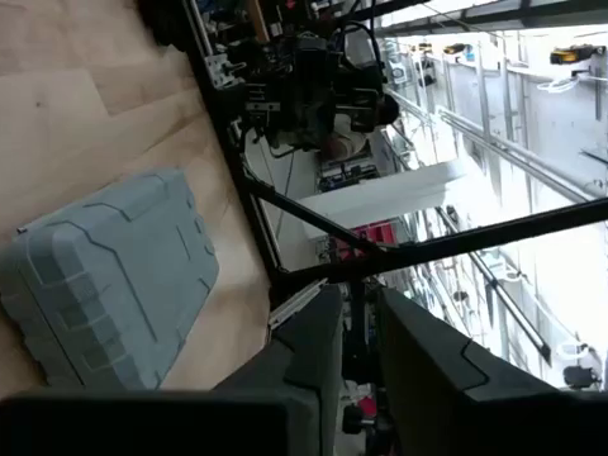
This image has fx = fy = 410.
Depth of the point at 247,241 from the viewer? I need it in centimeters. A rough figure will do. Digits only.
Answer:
73
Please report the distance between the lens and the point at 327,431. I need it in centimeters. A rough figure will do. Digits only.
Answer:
7
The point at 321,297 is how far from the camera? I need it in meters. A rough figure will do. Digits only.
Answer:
0.10
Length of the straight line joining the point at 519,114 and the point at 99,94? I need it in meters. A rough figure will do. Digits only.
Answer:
3.90
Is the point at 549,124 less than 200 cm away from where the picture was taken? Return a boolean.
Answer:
false
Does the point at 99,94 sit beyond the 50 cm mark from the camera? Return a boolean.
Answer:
false
